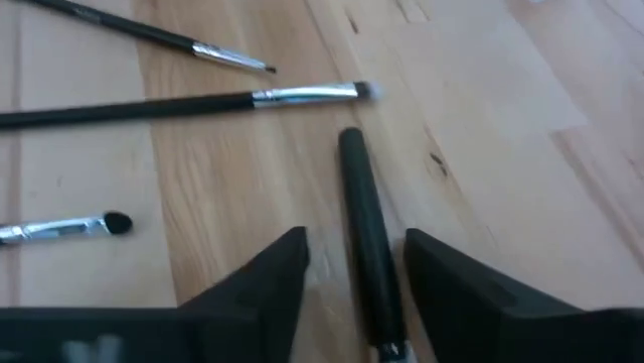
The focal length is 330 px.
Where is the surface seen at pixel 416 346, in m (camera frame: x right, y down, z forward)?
(0.025, 0.045, 0.089)

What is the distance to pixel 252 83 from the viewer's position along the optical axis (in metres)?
0.112

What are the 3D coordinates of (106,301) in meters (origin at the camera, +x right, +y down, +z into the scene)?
(-0.058, 0.032, 0.086)

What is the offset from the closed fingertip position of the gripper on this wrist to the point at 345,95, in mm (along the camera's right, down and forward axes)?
(-3, -48, 0)

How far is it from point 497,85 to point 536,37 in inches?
1.29

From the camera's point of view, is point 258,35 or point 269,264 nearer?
point 269,264

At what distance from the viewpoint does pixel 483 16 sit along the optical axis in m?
0.133

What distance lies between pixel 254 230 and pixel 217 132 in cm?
3.4

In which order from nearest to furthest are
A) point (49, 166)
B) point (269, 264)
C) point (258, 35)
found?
point (269, 264) → point (49, 166) → point (258, 35)

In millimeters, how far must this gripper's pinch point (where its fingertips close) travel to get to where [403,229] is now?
18

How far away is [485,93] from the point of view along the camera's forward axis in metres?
0.120

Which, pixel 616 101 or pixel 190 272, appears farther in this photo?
pixel 616 101

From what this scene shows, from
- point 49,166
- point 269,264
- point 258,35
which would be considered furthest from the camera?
point 258,35

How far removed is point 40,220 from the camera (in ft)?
0.299

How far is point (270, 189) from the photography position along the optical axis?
9.7cm

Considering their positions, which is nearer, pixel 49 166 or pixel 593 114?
pixel 49 166

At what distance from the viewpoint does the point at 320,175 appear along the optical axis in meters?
0.100

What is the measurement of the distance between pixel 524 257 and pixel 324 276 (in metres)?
0.064

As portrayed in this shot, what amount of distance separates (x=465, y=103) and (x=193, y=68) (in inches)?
3.78

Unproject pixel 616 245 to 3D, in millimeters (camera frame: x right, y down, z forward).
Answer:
(96, 20, 105)

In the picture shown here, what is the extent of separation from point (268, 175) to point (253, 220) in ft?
0.046

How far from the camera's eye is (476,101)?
117 mm

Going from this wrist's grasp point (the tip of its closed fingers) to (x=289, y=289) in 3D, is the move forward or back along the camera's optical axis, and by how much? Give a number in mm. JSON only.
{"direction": "back", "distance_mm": 27}

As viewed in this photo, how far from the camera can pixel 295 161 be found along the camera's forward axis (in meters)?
0.101

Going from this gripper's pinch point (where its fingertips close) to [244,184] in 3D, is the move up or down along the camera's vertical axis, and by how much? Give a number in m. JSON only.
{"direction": "up", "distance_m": 0.018}

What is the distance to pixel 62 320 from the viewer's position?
0.115 feet

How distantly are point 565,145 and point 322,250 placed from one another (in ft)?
0.314
